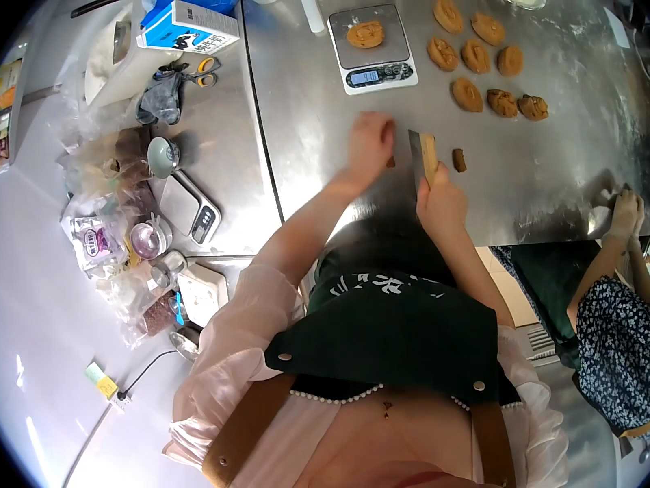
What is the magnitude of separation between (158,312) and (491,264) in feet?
5.617

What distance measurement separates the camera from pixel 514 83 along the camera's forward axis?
291 mm

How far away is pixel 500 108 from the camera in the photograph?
1.028 ft

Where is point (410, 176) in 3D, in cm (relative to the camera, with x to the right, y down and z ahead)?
(16.8, -13.6, 46.4)

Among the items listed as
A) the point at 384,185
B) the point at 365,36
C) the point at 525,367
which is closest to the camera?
the point at 525,367

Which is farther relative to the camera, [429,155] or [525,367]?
[429,155]

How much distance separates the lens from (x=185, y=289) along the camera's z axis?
67.7cm

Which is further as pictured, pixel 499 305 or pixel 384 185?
pixel 384 185

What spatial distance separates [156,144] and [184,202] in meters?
0.180

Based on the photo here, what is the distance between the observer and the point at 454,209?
325 mm

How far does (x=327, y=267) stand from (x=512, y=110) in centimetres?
48.3

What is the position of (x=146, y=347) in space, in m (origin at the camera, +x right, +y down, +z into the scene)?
(-0.819, 0.462, 0.848)

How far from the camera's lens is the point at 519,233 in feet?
1.427

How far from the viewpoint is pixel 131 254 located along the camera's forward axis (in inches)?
23.93

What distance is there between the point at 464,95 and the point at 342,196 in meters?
0.284

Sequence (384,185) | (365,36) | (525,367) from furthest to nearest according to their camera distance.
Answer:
(384,185), (365,36), (525,367)

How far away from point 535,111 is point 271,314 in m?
0.549

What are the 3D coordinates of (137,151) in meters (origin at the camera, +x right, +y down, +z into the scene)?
(-0.499, -0.243, 0.490)

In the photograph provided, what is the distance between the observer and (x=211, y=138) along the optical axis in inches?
20.12

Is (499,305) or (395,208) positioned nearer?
(499,305)

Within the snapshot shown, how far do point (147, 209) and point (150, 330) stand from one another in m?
0.443

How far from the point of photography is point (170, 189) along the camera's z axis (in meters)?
0.595

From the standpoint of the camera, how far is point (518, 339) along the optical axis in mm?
1243
